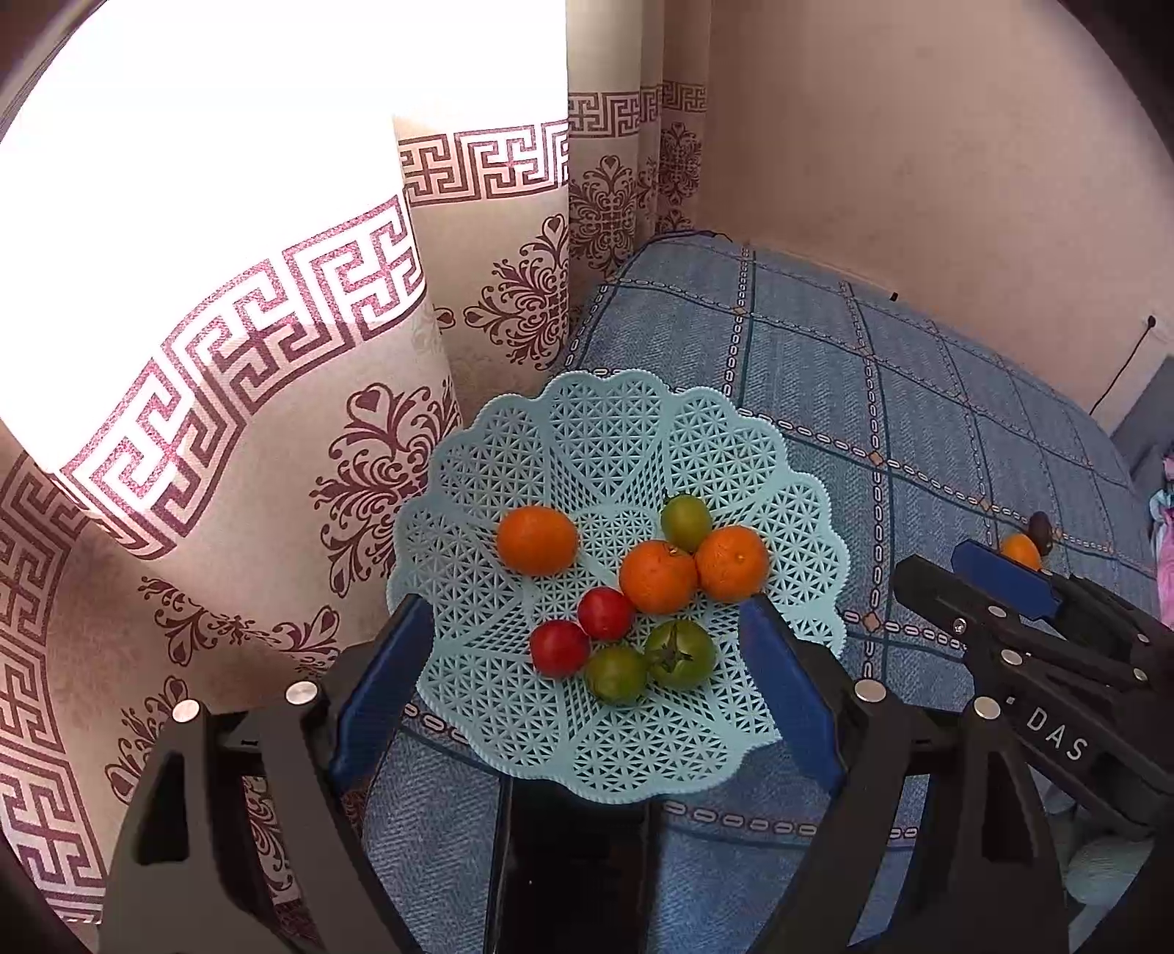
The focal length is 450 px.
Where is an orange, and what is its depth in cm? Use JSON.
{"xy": [536, 538], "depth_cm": 22.1}
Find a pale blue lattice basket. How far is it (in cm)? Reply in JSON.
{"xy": [596, 448], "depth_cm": 26.7}
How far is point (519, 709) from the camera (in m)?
0.18
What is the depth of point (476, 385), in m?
0.37
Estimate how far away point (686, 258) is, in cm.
43.1
